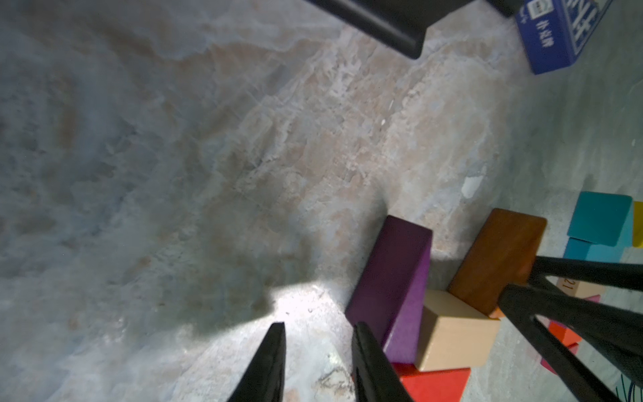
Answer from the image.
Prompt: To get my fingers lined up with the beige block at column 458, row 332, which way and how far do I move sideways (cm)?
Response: Relative to the jaws, the side-to-side position of the beige block at column 458, row 332 is 7.4 centimeters right.

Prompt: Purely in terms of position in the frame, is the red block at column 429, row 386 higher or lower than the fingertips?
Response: The red block at column 429, row 386 is lower in the frame.

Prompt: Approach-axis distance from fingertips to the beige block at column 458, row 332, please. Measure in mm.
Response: In the gripper's forward direction, the gap from the tips to the beige block at column 458, row 332 measures 15 millimeters.

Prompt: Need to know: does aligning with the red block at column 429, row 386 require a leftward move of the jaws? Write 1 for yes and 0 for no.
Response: 0

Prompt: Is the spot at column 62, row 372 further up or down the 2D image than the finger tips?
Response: The spot at column 62, row 372 is further down in the 2D image.

